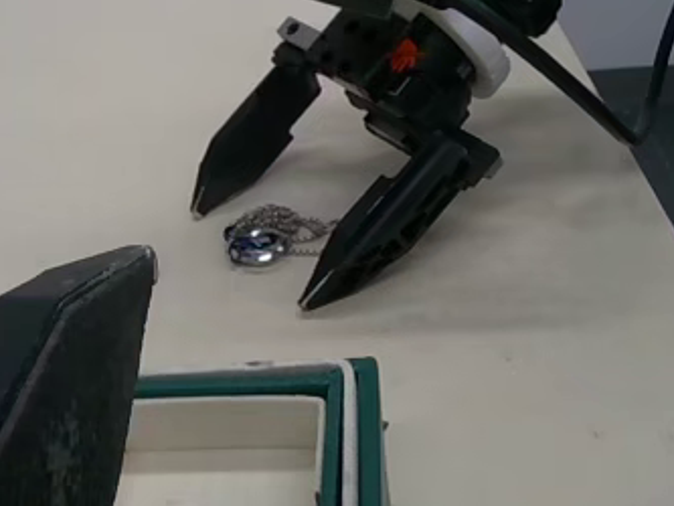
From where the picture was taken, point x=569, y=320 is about 262 millimetres away.
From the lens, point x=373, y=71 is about 286 millimetres away.
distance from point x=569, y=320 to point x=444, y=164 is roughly 67 millimetres
